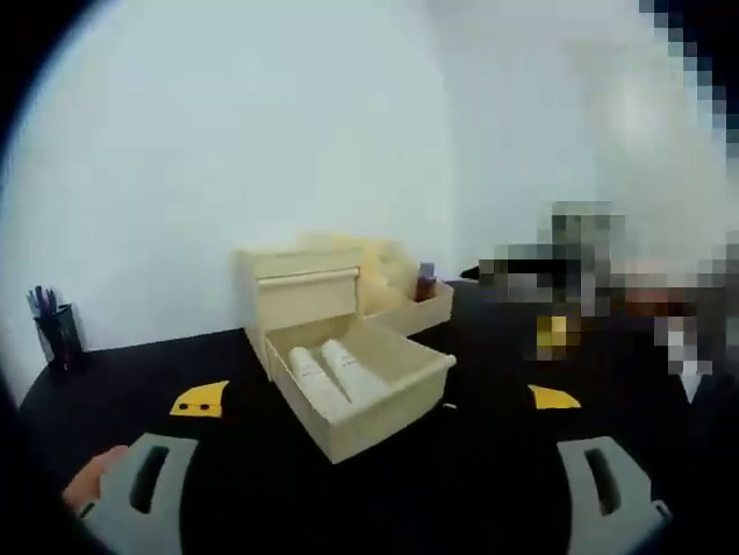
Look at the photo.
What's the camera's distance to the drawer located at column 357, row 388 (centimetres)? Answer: 22.8 cm.
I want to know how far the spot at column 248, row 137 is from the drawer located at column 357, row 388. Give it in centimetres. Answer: 44.8 cm.
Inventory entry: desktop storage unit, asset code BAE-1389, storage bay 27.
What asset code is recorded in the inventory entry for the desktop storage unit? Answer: BAE-1389
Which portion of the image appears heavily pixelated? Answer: The right side
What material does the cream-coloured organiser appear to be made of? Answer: The organiser appears to be made of plastic.
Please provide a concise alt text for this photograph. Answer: A cream-coloured desktop organiser stands on a black table with a drawer pulled open to show two white tubes.
